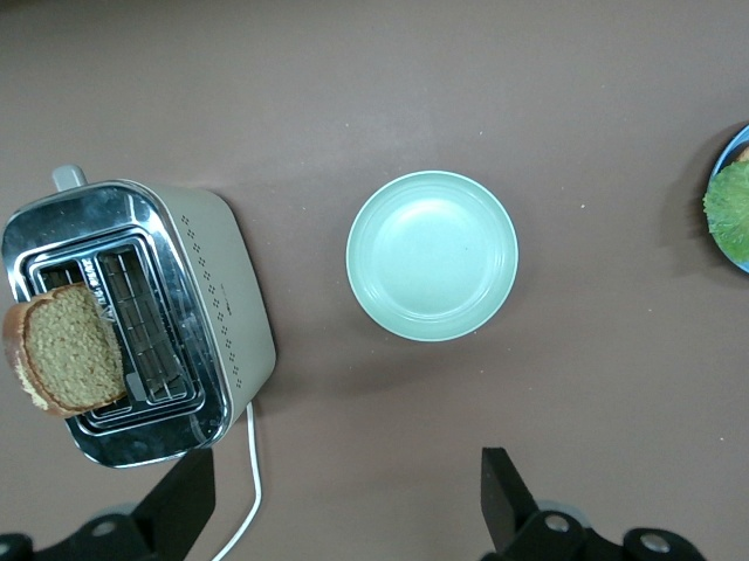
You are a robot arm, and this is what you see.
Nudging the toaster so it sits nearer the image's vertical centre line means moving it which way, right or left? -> Right
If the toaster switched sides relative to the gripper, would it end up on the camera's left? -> No
